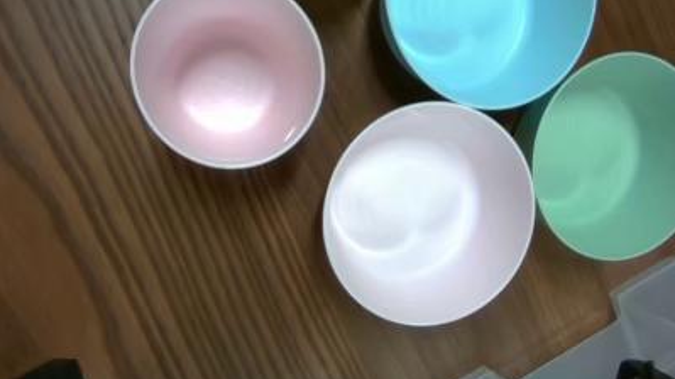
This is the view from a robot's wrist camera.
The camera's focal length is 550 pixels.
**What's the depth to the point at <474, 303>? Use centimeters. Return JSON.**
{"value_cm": 30.1}

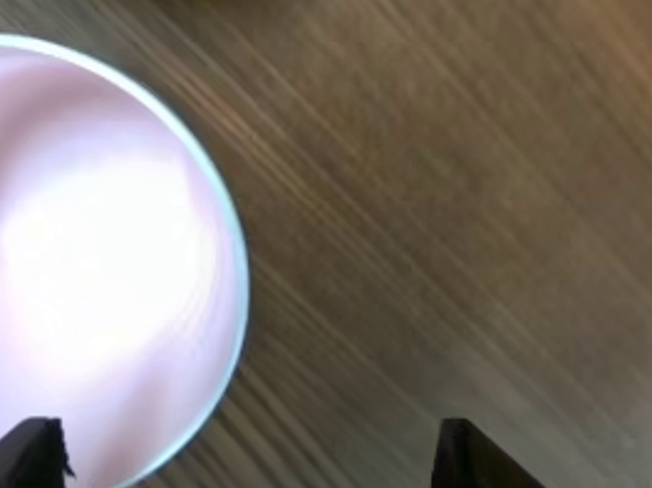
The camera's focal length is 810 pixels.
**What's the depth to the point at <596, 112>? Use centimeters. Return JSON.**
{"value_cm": 21.3}

